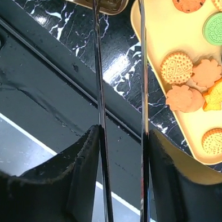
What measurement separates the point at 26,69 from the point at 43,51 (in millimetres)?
38

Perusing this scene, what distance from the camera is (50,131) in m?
0.388

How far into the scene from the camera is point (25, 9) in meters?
0.308

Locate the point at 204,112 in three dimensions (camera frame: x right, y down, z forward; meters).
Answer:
(0.153, 0.002, 0.352)

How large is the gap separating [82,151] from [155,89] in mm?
261

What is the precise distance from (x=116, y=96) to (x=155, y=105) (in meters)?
0.065

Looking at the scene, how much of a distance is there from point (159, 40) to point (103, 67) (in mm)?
91

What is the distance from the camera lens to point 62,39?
1.055 ft

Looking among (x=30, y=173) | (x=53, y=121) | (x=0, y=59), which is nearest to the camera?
(x=30, y=173)

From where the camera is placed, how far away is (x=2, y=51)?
1.102ft

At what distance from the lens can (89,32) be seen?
314mm

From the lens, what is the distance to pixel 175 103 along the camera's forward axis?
1.060 ft

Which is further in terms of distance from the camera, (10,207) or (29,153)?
(29,153)

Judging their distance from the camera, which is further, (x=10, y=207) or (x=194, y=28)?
(x=194, y=28)

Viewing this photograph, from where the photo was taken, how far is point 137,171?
0.416m

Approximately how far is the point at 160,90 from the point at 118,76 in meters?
0.070

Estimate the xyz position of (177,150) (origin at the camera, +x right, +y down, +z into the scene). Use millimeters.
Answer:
(30, 18, 99)

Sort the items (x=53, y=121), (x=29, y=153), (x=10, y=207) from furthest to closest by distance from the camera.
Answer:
(x=29, y=153) > (x=53, y=121) > (x=10, y=207)

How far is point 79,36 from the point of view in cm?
31.7

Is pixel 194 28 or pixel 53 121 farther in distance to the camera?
pixel 53 121

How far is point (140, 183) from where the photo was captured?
42.9 cm

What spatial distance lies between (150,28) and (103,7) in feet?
0.233

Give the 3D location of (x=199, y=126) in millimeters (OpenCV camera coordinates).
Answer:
(149, 27, 364)
